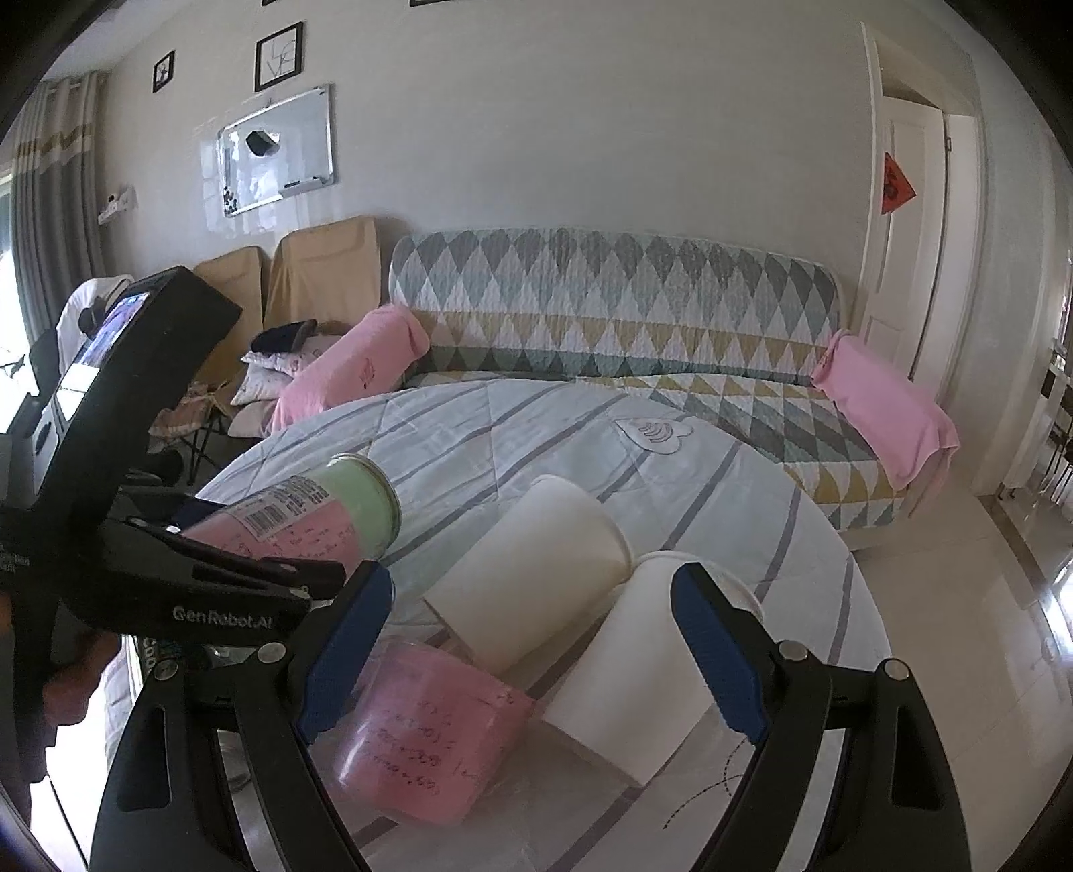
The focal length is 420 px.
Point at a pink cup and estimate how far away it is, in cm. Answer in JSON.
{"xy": [434, 725], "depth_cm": 12.1}
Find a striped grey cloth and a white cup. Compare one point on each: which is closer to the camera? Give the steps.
Striped grey cloth: pixel (460, 452), depth ≈ 33.7 cm
White cup: pixel (556, 552), depth ≈ 18.3 cm
Comparison: 18.3 < 33.7
Closer to the camera: white cup
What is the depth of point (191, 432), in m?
1.130
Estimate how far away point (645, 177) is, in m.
1.103
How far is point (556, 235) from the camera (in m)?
1.178
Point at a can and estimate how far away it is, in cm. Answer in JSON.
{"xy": [341, 513], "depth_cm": 19.0}
